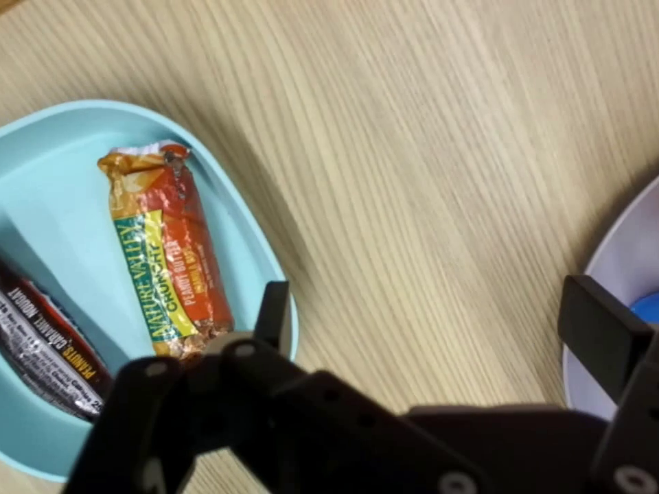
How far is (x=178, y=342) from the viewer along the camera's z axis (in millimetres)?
252

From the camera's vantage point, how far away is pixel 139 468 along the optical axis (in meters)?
0.079

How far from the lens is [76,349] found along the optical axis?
0.869ft

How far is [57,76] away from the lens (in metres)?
0.247

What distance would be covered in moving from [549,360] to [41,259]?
305 mm

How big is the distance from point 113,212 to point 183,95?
0.227 ft

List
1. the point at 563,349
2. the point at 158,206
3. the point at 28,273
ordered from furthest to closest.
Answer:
the point at 563,349, the point at 28,273, the point at 158,206

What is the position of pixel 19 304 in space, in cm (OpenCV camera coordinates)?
(-15.4, 2.9, 25.1)

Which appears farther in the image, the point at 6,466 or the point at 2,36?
the point at 6,466

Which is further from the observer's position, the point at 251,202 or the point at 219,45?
the point at 251,202

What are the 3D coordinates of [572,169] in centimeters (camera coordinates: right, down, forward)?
(13.8, -4.4, 28.3)

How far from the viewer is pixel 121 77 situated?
0.250 metres

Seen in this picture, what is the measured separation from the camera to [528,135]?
0.276 metres

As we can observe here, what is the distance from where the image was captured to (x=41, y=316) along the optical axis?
25.8 centimetres

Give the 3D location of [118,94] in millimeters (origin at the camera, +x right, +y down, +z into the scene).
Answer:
(-106, -77, 252)

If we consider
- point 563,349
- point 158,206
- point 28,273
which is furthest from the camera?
point 563,349

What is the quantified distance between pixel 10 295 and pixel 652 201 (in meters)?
0.346

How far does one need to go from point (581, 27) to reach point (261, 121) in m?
0.175

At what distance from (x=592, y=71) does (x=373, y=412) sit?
0.259 m

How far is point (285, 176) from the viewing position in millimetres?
271

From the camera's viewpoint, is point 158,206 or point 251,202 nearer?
point 158,206

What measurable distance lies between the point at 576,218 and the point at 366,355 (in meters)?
0.147

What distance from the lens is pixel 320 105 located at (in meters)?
0.262
